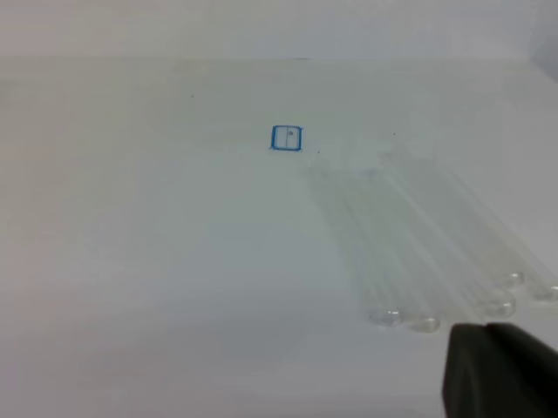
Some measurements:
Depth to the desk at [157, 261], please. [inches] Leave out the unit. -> 12.8
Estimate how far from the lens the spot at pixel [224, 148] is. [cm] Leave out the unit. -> 42.5
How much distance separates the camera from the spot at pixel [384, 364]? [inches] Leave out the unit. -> 11.0
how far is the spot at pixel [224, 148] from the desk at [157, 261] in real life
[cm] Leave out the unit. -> 13.5
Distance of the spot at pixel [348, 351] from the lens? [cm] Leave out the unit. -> 28.5
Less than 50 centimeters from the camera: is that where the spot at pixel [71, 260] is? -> yes
